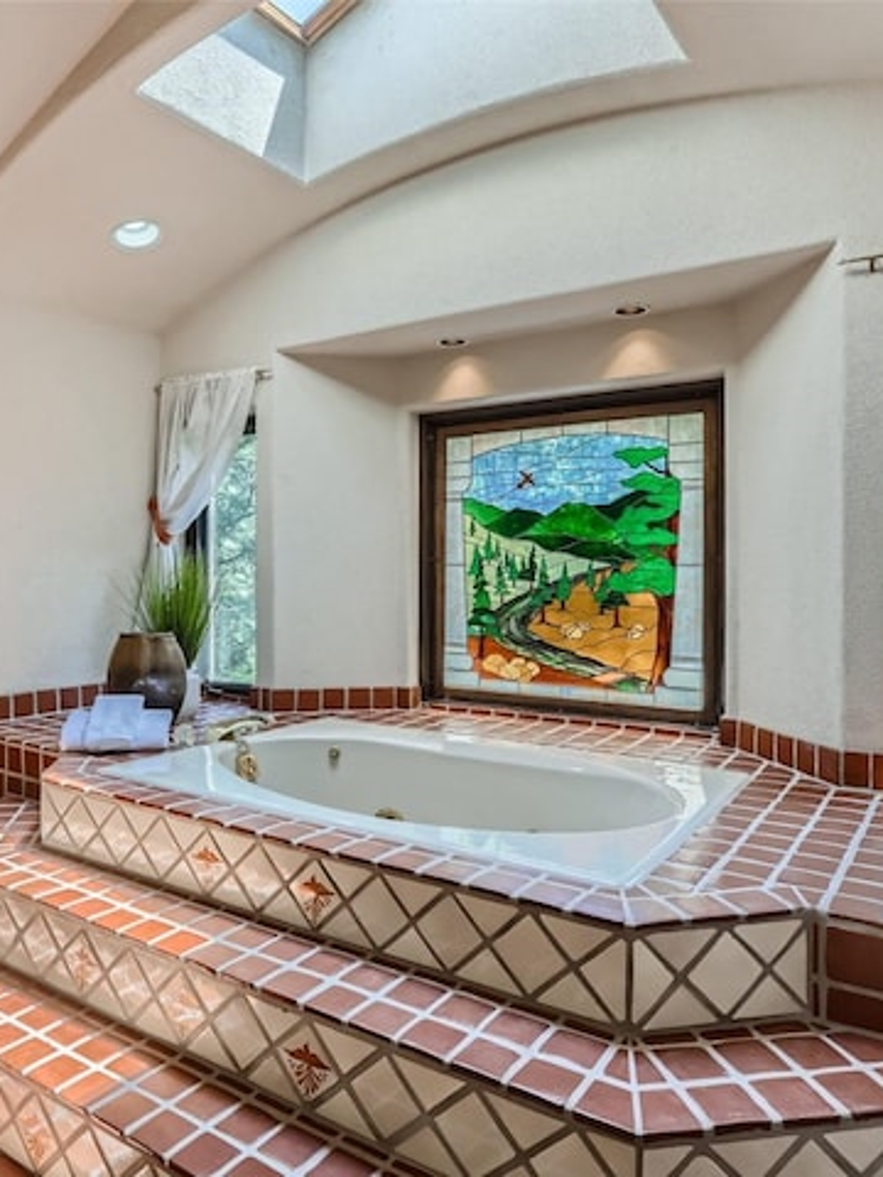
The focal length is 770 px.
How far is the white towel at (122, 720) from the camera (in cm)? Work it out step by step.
Endpoints: (61, 728), (172, 728)
Real size: about 37.9 cm
Size in the image = 172 - 61 = 111 px
Depth = focal length * real size / size in the image = 770 * 37.9 / 111 = 262.9 cm
